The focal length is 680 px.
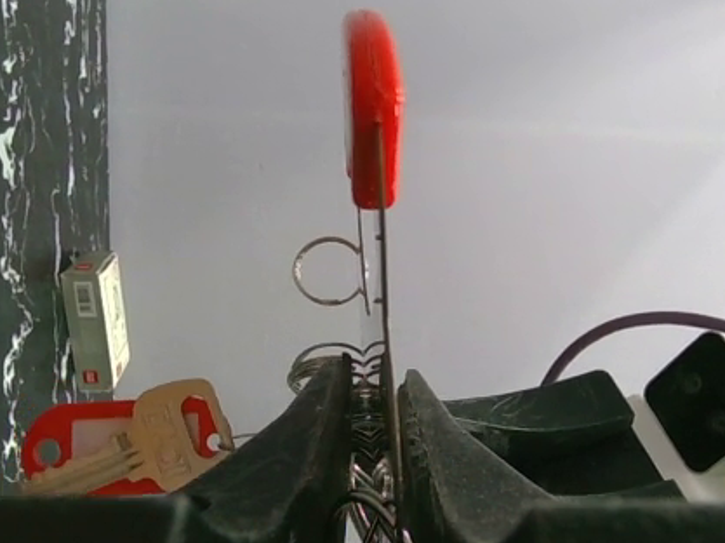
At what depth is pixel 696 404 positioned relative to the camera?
0.815ft

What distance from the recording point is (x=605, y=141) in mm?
777

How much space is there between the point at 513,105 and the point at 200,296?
0.412 m

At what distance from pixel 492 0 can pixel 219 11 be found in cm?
30.2

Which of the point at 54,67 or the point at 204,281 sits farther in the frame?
the point at 204,281

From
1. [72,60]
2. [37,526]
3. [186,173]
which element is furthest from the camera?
[186,173]

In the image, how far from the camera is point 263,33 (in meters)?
0.751

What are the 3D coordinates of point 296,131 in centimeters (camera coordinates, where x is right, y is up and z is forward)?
(-7.3, 15.4, 75.9)

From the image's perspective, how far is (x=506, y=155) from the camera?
772 millimetres

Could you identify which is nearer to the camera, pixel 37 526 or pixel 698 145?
pixel 37 526

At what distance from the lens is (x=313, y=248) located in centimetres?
76.8

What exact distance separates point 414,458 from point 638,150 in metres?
0.773

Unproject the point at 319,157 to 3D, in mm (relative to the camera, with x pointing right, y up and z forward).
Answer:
(-48, 126, 763)

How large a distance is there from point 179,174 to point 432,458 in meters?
0.707

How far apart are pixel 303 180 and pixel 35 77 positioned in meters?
0.306

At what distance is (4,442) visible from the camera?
465 millimetres

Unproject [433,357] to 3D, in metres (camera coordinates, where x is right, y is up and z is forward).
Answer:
(0.082, -0.099, 0.784)

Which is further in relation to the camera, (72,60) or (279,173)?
(279,173)

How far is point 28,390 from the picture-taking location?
505mm

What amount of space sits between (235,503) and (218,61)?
735 millimetres

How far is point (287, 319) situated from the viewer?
2.538 ft

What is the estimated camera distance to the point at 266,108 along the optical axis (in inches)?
29.75

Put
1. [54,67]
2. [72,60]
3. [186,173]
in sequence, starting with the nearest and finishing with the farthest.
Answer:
[54,67] < [72,60] < [186,173]
